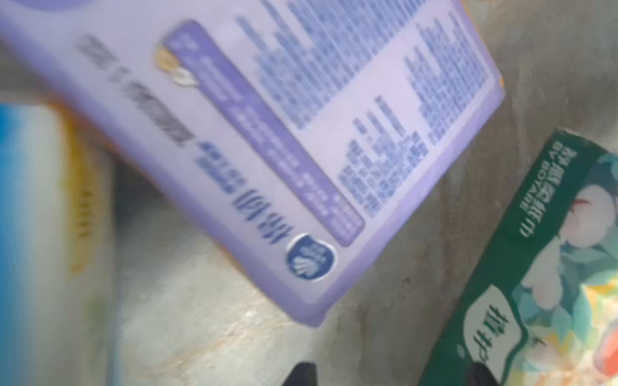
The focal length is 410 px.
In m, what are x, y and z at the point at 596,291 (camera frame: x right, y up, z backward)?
(0.082, -0.027, -0.106)

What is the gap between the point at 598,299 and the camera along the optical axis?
0.106m

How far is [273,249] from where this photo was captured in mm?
103

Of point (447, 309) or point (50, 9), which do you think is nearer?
point (50, 9)

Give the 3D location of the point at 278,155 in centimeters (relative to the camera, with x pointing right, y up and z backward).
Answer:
(-0.6, 0.8, -9.7)

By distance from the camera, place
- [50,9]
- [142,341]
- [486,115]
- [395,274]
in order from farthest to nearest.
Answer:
[395,274], [142,341], [486,115], [50,9]

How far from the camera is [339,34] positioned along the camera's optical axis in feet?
0.314

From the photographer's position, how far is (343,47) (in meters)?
0.096

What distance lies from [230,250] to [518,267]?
3.46 inches

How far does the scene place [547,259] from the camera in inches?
4.56

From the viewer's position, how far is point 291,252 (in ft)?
0.343

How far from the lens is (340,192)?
10.4 cm

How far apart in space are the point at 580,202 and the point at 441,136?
0.157 feet

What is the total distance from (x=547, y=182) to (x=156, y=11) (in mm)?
118

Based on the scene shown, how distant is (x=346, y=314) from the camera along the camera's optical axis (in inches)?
7.14

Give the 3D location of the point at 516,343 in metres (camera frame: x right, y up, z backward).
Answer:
(0.063, -0.043, -0.118)

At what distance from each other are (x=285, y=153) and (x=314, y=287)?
0.113 ft

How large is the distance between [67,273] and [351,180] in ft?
0.197

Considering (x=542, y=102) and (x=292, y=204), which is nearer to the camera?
(x=292, y=204)

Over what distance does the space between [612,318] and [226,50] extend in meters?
0.125

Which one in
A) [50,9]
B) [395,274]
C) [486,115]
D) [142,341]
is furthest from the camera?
[395,274]

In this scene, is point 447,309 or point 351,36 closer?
point 351,36

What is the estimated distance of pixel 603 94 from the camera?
0.205 meters
